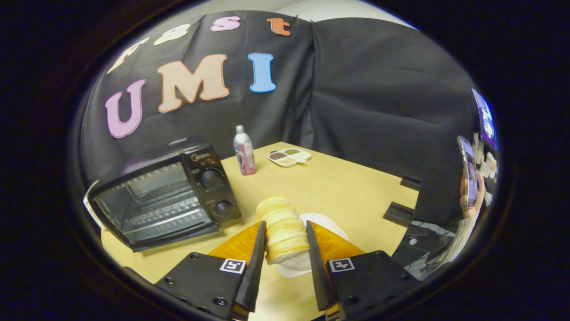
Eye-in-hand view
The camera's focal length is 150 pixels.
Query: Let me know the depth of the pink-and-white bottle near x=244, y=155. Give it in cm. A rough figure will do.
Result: 49
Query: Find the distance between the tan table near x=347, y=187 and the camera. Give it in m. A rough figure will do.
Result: 0.39
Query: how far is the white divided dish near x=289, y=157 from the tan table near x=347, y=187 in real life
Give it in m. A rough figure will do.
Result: 0.28
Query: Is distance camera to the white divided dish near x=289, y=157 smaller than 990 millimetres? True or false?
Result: True.
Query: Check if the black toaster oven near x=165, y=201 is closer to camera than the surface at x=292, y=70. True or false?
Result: True.
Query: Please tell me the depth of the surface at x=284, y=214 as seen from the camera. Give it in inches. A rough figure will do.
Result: 5
